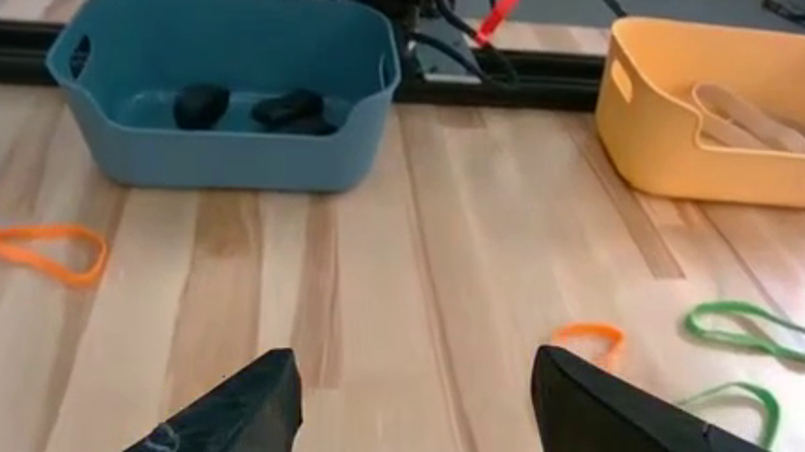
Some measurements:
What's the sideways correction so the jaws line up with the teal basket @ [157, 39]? Left 6.6 inches
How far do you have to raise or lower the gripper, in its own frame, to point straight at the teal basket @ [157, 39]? Up 2.4 inches
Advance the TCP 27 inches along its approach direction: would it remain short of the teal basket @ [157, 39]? No
